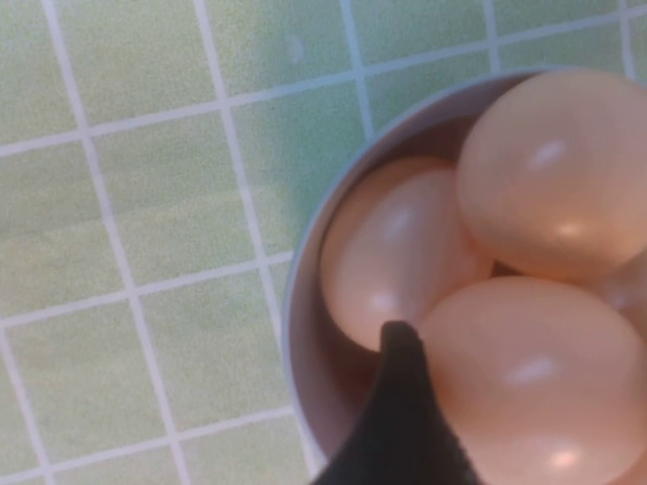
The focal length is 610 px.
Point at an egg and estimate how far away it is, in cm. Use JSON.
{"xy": [553, 167], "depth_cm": 12.3}
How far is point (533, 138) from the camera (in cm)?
12.5
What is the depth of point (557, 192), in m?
0.122
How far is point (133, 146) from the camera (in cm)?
18.1
